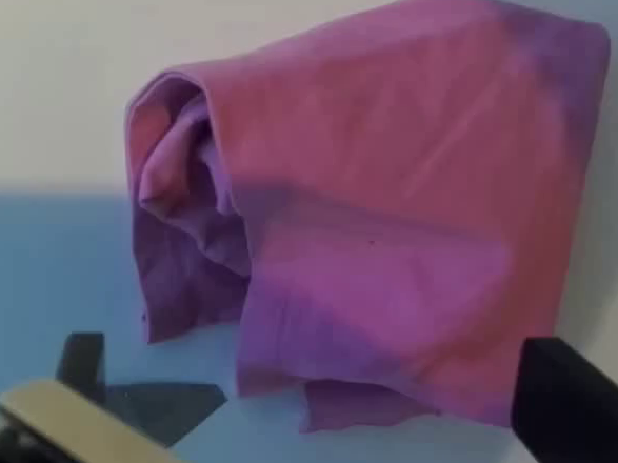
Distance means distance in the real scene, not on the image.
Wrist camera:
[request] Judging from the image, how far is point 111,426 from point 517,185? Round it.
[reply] It comes to 23cm.
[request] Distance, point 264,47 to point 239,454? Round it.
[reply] 18cm or so.
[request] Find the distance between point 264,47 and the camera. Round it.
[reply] About 28cm from the camera.
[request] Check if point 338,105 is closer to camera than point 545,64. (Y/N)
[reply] Y
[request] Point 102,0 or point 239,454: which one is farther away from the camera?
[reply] Point 239,454, I'd say.
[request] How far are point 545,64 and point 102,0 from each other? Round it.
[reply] Estimated: 17cm.
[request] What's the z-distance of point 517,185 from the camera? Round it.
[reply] About 30cm.
